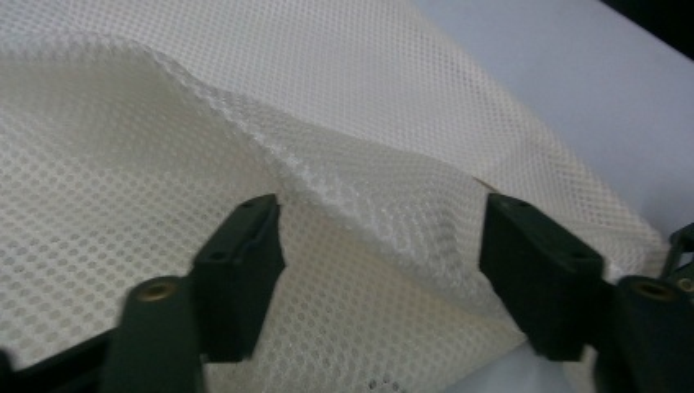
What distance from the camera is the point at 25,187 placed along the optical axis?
0.342ft

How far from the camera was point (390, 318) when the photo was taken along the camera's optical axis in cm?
12.8

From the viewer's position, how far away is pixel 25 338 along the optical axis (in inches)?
3.39

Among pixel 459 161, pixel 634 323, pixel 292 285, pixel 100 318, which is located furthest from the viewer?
pixel 459 161

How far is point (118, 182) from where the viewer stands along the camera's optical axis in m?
0.121

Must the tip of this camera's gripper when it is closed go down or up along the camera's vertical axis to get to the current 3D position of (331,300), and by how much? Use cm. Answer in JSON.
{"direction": "down", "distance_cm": 2.8}

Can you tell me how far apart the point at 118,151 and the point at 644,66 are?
40.9 cm

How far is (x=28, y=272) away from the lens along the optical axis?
3.65 inches

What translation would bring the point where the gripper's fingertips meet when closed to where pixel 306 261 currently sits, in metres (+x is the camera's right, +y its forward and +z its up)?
(-0.024, 0.015, -0.016)

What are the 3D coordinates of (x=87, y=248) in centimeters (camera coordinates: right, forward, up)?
(-7.4, 10.0, -1.5)

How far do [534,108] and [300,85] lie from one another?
0.543 feet

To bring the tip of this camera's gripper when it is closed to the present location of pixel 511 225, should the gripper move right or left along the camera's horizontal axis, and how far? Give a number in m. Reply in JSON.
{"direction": "right", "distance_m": 0.030}

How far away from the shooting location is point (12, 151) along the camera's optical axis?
0.358ft

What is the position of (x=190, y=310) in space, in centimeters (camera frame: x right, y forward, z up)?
(-2.8, 6.4, -2.1)

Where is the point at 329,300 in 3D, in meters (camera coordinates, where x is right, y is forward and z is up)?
(-0.006, 0.121, -0.035)

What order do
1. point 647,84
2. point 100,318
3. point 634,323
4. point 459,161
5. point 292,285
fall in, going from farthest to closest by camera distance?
point 647,84 > point 459,161 > point 292,285 > point 100,318 > point 634,323

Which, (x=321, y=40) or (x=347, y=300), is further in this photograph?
(x=321, y=40)

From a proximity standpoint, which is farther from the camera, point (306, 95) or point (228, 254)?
point (306, 95)

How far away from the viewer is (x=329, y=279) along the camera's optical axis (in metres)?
0.127

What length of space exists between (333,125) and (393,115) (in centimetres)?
4.0

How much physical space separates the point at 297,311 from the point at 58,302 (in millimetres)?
64

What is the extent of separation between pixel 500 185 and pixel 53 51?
20.9 cm

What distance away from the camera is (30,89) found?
0.120 meters

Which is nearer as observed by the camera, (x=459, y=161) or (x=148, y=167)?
(x=148, y=167)

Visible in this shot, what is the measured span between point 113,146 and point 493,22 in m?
0.293

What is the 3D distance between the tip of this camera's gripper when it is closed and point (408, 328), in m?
0.045

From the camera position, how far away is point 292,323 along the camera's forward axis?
0.373ft
